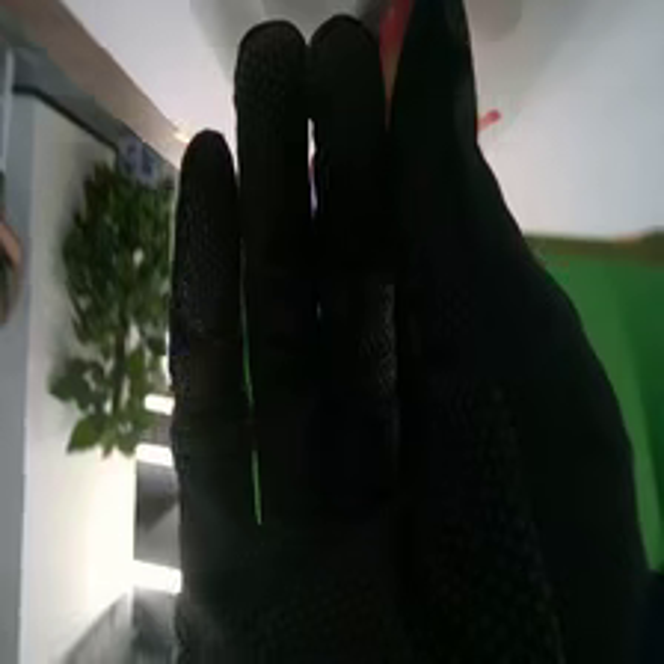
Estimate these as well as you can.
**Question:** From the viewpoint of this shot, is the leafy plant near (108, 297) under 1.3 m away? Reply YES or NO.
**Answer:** NO

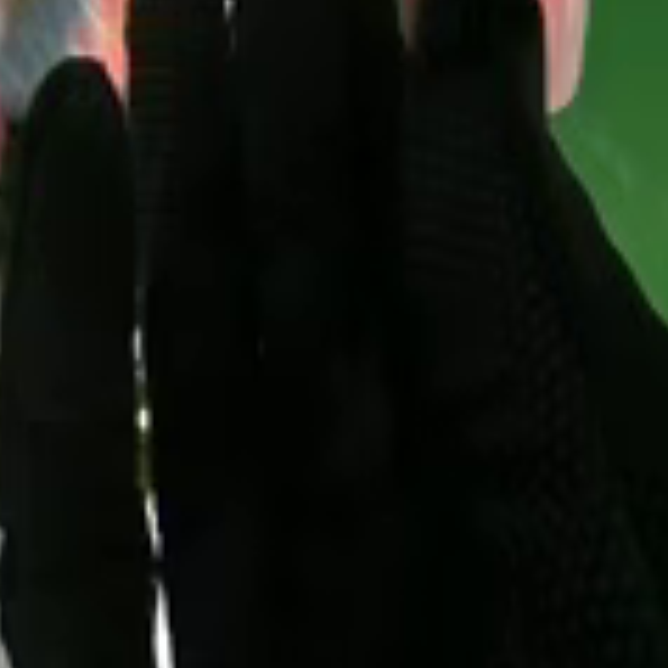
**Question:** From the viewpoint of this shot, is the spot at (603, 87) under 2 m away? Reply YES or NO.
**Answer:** YES

